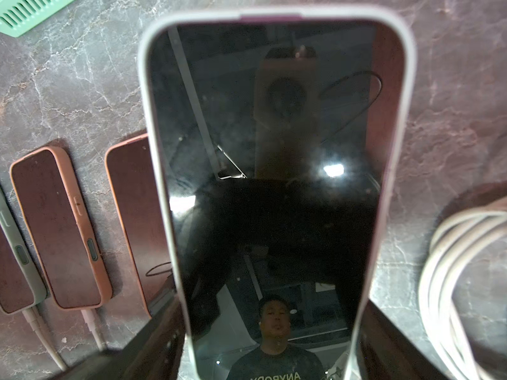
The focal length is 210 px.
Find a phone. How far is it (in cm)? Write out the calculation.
Position in the image: (48, 196)
Edges: (34, 151), (85, 308)
Size in pixels = √((85 − 34)² + (308 − 151)²) = 165 px
Real size ≈ 15.0 cm
Distance from the camera = focal length × real size / size in pixels = 210 × 15.0 / 165 = 19.1 cm
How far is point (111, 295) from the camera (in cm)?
21.4
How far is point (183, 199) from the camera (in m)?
0.07
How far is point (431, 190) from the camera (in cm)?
13.0
